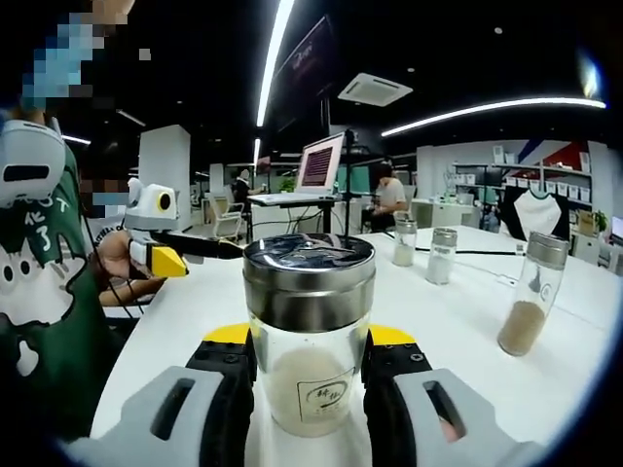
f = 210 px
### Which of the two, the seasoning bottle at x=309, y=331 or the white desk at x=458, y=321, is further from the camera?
the white desk

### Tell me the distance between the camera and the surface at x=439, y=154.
181.1 inches

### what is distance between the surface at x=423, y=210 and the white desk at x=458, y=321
133.6 inches

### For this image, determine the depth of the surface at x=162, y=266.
6.0 inches

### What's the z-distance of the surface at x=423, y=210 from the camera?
120.4 inches

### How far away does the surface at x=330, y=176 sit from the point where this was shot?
28.1 inches

